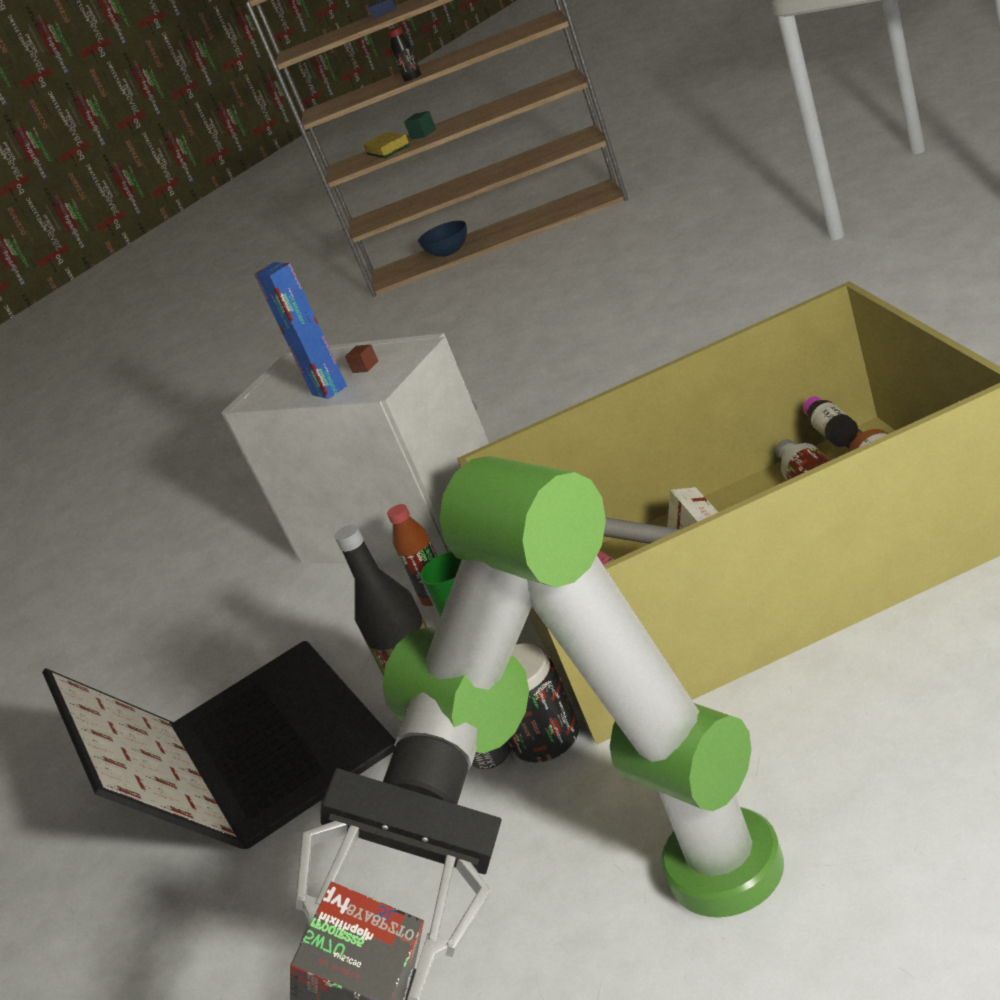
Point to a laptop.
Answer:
[227, 747]

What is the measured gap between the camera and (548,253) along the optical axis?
9.669 ft

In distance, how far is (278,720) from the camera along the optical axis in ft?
5.816

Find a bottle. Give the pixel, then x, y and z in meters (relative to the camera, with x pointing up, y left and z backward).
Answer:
[830, 421], at (0.106, -0.446, -1.750)

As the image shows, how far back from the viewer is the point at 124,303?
382.3 cm

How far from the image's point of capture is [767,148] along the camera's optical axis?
9.918ft

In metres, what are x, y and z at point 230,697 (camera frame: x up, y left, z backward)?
(-0.283, 0.387, -1.862)

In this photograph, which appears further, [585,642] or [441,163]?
[441,163]

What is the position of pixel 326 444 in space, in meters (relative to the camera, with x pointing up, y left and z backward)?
(0.083, 0.259, -1.937)

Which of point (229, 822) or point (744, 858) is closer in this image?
point (744, 858)

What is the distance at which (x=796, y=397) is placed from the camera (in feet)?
6.085

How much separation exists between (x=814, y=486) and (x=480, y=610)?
21.60 inches

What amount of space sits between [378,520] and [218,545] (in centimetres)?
44.6

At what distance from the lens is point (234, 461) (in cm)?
258.5

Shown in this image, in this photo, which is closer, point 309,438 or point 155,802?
point 155,802

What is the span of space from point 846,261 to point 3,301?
2819 millimetres

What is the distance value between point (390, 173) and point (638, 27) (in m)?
1.129

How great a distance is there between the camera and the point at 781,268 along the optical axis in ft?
8.039

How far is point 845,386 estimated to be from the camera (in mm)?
1867
